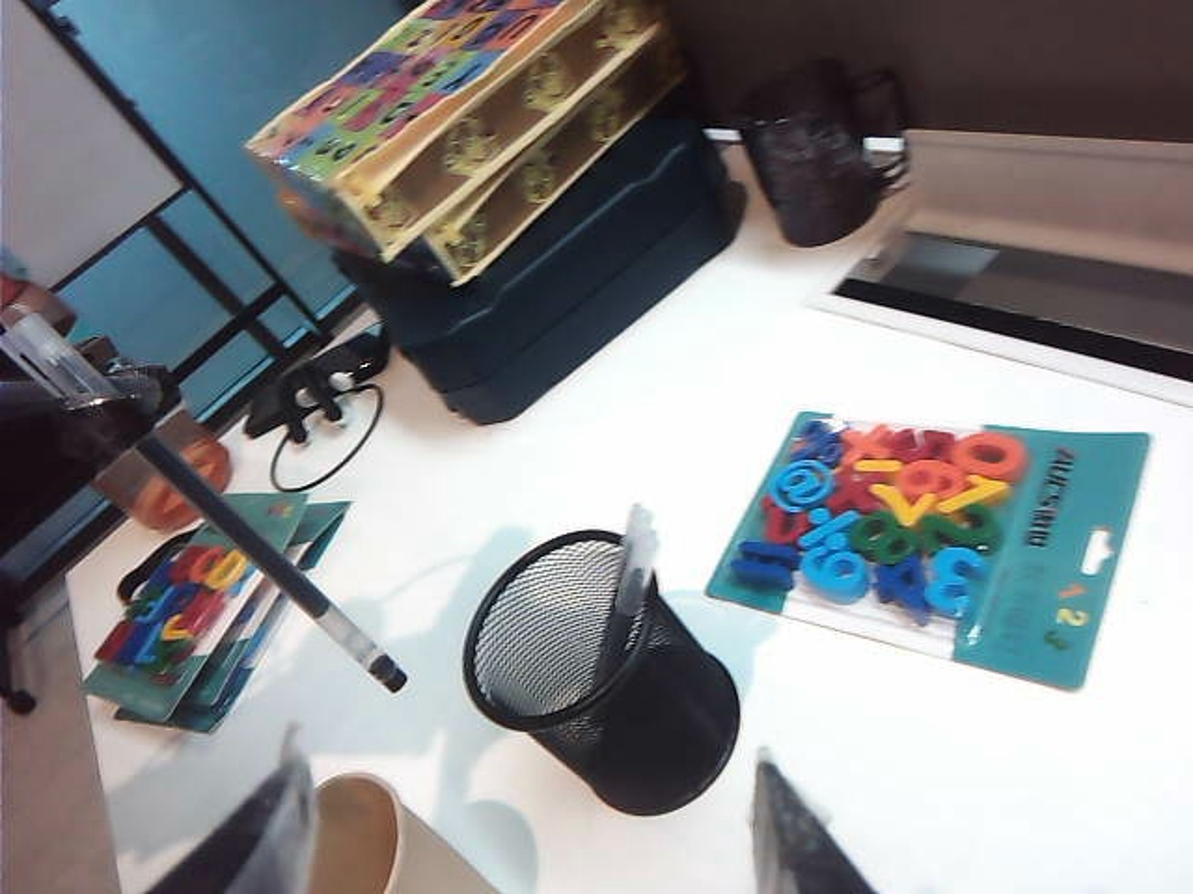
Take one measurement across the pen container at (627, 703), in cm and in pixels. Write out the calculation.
True size ≈ 12.8 cm
Opposite edges: (505, 572), (698, 794)
Size in pixels = √((698 − 505)² + (794 − 572)²) = 294 px
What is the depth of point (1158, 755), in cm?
30.0
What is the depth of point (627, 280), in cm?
62.7
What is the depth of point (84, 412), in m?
0.219
